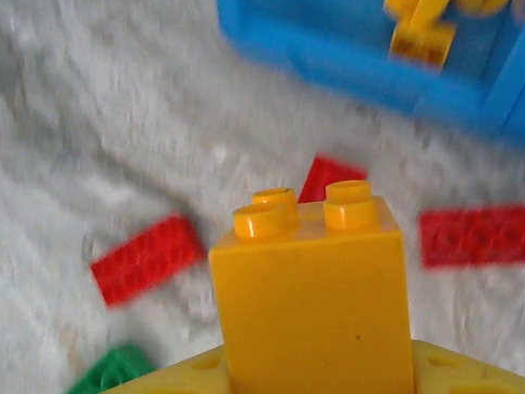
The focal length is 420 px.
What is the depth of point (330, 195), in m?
0.08
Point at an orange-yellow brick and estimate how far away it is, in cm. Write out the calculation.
Pixel: (311, 274)
Edge pixels: (221, 323), (406, 307)
Apparent size = sqrt((406 - 221)**2 + (323 - 307)**2) = 186 px
Real size ~ 3.1 cm
Depth = focal length * real size / apparent size = 420 * 3.1 / 186 = 7.0 cm
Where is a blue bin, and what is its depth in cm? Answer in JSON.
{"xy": [301, 9], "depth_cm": 27.3}
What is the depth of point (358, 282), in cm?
6.8
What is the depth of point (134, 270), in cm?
25.1
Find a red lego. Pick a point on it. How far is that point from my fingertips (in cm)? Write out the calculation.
Where the fingertips would meet: pixel (327, 364), depth ~ 9.3 cm
Red lego: pixel (168, 246), depth ~ 25.0 cm
Forward = object depth - fingertip depth = 25.0 - 9.3 = 15.7 cm
Right of the fingertips ~ -9.3 cm
Down from the fingertips ~ -1.0 cm
Straight-line distance = sqrt(forward**2 + right**2 + down**2) = sqrt(15.7**2 + (-9.3)**2 + (-1.0)**2) = 18.3 cm
